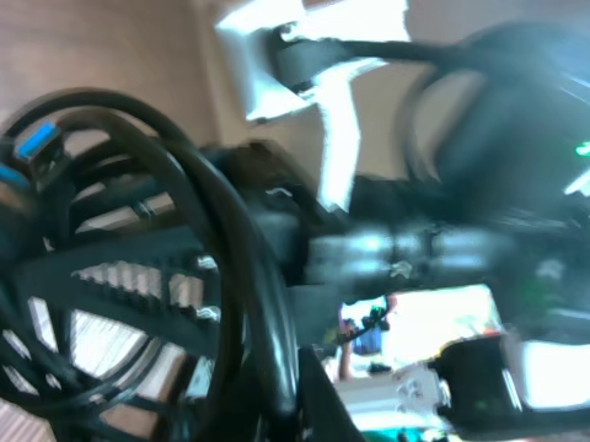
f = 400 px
camera distance: the surface at column 146, row 92 less than the surface at column 305, row 101?
No

How far off is the surface at column 299, row 219 from whoever took this picture?
Around 135 mm

Assess if the surface at column 139, row 47 is at a larger distance from the camera than the surface at column 177, row 310.
Yes

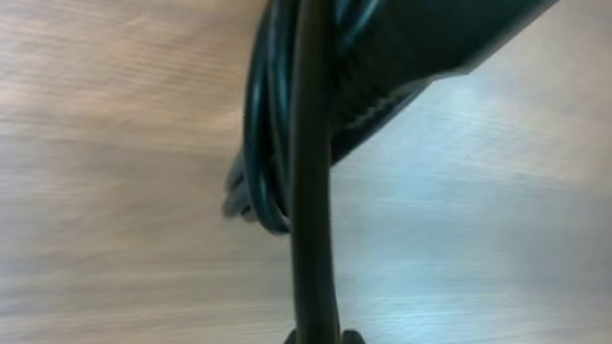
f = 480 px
camera distance: the surface at column 353, row 171 less than the surface at column 555, row 252?
Yes

How far off is the surface at column 599, row 133 from whoever took this picture?
Around 331 mm

Assess if the surface at column 575, row 303 is at a larger distance from the camera than the surface at column 75, row 46.
Yes

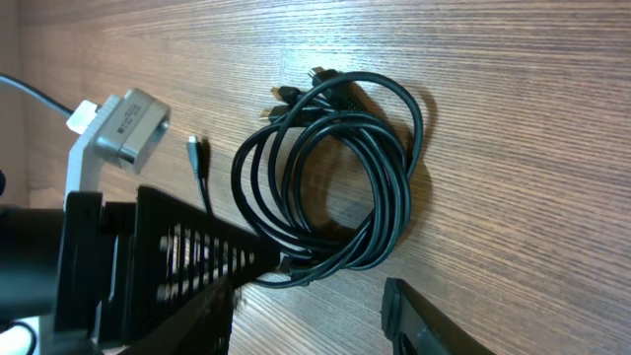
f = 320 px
camera distance: the surface at column 108, row 271 less than the surface at column 30, row 179?
Yes

How far off is the surface at column 187, row 269 from whoever took this picture?
Around 148 mm

Assess if the surface at column 105, row 18 is at a larger distance from the camera than the surface at column 369, row 243.
Yes

